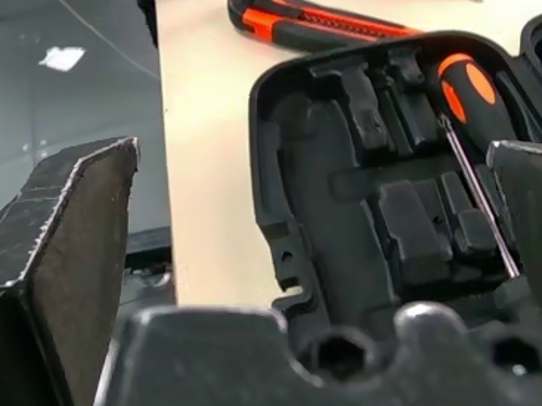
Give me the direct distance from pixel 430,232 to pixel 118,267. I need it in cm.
~18 cm
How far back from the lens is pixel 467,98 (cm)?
~29 cm
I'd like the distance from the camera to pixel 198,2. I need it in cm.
~40 cm
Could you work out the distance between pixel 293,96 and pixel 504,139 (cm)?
~11 cm
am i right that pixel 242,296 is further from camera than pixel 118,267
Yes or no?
Yes
